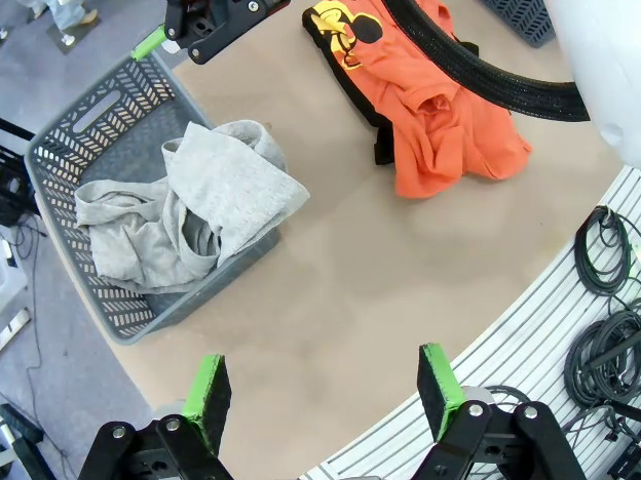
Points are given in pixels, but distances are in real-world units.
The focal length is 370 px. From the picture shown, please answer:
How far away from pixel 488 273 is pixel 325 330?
0.769ft

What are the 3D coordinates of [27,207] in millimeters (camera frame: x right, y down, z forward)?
(-1265, -142, 1243)

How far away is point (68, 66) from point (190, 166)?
187.7 centimetres

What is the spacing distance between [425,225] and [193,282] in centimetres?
31.4

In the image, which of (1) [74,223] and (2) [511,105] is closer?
(2) [511,105]

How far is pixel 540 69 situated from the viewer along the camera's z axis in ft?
1.709

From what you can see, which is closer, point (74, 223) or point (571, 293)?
point (74, 223)

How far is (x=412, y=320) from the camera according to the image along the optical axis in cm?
46.3

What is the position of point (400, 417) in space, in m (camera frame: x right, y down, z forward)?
(0.136, 0.305, 0.576)

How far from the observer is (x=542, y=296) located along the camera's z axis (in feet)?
1.990

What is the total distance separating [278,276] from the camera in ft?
1.546

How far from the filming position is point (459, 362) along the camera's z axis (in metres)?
0.587

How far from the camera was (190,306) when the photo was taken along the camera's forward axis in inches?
16.33

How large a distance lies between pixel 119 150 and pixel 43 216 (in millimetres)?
163

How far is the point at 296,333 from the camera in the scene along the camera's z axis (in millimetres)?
461

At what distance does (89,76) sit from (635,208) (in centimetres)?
222.2

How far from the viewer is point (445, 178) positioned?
1.482ft

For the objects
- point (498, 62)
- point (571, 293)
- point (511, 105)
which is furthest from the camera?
point (571, 293)

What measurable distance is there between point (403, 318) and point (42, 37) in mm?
2522

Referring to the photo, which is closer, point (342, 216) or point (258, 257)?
point (258, 257)

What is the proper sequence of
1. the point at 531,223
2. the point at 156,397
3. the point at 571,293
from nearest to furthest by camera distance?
1. the point at 156,397
2. the point at 531,223
3. the point at 571,293

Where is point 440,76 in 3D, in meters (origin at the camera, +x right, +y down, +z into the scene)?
(0.151, -0.207, 0.421)

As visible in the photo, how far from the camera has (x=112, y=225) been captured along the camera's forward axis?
42.0 cm
